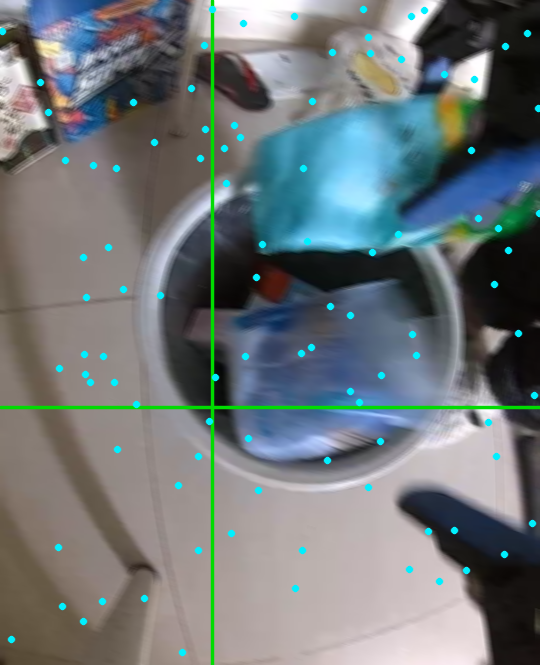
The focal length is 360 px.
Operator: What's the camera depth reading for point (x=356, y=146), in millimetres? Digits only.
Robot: 174
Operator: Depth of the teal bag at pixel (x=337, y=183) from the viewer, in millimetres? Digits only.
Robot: 179
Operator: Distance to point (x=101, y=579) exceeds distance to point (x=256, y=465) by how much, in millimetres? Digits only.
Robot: 169
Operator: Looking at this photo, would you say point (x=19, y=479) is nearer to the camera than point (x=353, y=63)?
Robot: Yes
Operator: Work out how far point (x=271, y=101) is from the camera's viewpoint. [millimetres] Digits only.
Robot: 618
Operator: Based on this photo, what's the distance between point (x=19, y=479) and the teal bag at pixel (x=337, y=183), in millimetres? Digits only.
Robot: 554
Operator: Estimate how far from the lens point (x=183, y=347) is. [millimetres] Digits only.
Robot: 288
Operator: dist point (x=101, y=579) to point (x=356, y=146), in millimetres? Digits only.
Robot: 590
